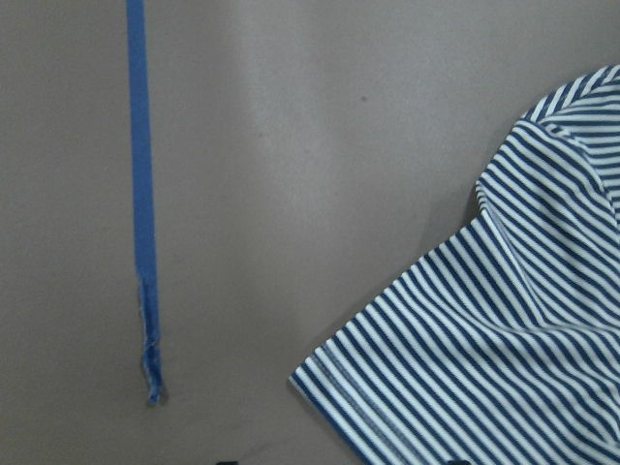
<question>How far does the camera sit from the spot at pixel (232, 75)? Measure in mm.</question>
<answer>249 mm.</answer>
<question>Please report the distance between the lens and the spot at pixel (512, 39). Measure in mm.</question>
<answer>273 mm.</answer>
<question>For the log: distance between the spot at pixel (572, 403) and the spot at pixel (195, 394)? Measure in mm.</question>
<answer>178 mm.</answer>
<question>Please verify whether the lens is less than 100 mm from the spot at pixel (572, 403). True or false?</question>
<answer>False.</answer>
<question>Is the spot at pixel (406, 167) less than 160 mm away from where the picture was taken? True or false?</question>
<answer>False.</answer>
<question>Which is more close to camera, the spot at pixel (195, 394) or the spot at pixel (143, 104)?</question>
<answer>The spot at pixel (195, 394).</answer>
